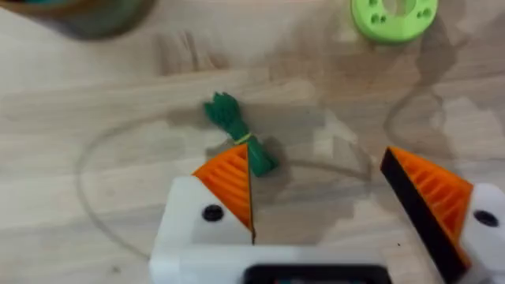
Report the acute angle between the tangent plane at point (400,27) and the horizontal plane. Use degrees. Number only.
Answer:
0
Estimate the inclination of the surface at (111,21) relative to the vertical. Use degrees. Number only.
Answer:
7
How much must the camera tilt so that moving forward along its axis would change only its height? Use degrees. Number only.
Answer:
5
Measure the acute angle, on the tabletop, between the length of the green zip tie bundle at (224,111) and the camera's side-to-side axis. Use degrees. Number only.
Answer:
51
